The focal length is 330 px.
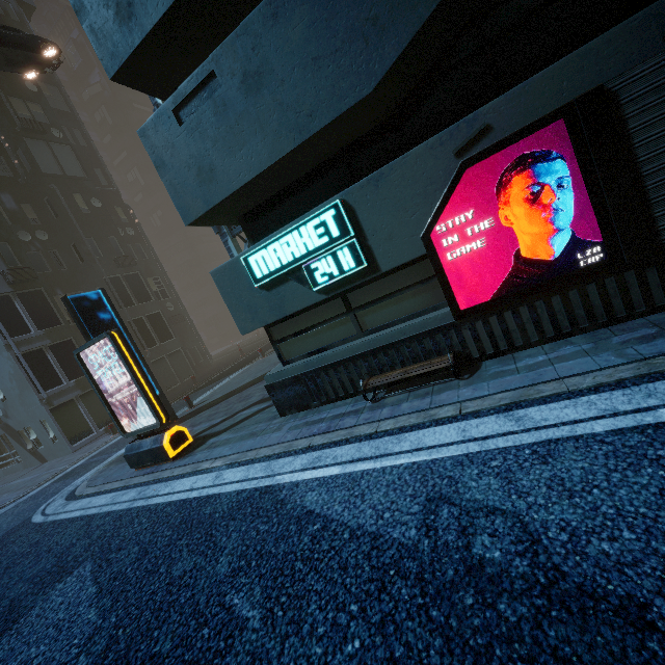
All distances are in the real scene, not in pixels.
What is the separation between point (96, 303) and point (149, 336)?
38.5 feet

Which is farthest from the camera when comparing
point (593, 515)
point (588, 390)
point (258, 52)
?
point (258, 52)

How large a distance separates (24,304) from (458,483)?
22165 millimetres

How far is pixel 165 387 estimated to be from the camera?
22219 millimetres

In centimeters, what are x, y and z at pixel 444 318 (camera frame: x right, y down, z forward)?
(187, -23, 555)

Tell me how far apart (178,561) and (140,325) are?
21291 mm

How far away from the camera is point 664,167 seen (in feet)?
13.2

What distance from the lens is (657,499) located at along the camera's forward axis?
90.9 inches

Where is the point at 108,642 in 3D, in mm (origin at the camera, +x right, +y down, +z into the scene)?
(-2257, 3126, 3352)

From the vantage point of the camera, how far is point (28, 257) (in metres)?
19.3

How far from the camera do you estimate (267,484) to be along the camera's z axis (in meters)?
4.94

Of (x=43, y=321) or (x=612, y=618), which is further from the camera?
(x=43, y=321)

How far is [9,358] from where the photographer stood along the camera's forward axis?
1592 centimetres

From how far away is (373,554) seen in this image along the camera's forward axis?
293 cm

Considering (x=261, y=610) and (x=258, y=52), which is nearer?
(x=261, y=610)

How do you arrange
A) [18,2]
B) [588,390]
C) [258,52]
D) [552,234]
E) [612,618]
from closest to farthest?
[612,618] < [588,390] < [552,234] < [258,52] < [18,2]

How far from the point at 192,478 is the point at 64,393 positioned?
15.4 m

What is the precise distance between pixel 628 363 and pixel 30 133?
29.7 meters

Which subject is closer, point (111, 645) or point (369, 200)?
point (111, 645)

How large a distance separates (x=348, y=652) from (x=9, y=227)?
2423cm

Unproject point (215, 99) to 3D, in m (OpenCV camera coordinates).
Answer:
(-2.03, -4.05, 5.78)

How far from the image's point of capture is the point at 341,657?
7.40ft

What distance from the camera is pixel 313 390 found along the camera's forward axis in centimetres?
689
